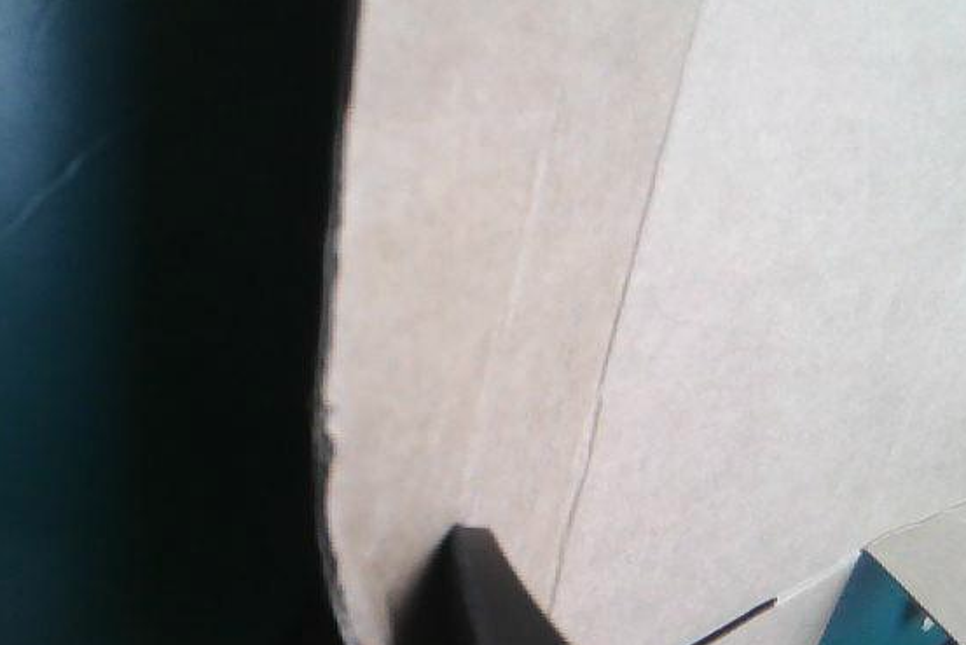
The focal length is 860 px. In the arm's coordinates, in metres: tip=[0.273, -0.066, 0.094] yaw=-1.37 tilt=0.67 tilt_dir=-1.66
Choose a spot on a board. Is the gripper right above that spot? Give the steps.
Board: pixel (729, 256)
Where the gripper would land: (355, 538)
Offset right in the picture ≈ 0.081 m
Offset up in the picture ≈ 0.023 m
Picture right, in the arm's axes = (cos(yaw), sin(yaw)) = (cos(-1.37), sin(-1.37)) = (0.199, -0.980)
Picture up, in the arm's axes = (-sin(yaw), cos(yaw)) = (0.980, 0.199)
Move = offset right × picture right + offset up × picture up = 0.081 × (0.199, -0.980) + 0.023 × (0.980, 0.199) = (0.039, -0.075) m
Target = tip + move = (0.273, -0.066) + (0.039, -0.075) = (0.312, -0.141) m
Distance to move = √(0.039² + (-0.075)²) = 0.085 m
Lined up (within 0.02 m)? 0.085 ≥ 0.02, so no
